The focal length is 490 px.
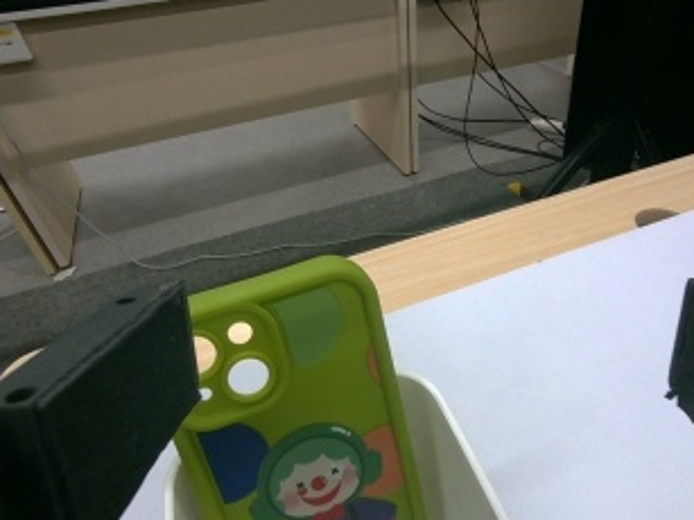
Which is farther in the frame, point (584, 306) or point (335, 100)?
point (335, 100)

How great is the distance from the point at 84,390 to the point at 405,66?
1.666 meters

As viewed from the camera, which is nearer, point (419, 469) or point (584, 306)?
point (419, 469)

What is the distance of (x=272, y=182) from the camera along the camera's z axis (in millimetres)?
1926

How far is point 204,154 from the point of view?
2.171 m

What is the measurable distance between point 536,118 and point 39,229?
1.838 m

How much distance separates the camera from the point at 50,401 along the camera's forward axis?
2.28 inches

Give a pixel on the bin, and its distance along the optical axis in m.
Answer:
(462, 457), 0.161 m

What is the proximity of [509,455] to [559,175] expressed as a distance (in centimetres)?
136.5

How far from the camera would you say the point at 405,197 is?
1724mm

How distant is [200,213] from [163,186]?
11.43 inches

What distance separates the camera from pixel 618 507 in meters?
0.227

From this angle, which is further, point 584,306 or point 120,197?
point 120,197

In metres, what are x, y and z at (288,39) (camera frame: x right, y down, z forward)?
(-0.168, -0.645, 1.455)

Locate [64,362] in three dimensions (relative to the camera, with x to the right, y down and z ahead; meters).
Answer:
(-0.035, 0.013, 0.064)

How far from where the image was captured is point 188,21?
134.3cm

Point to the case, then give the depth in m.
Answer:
(299, 419), 0.170 m

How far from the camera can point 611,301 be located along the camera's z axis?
1.106 feet

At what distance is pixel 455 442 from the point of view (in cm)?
16.5
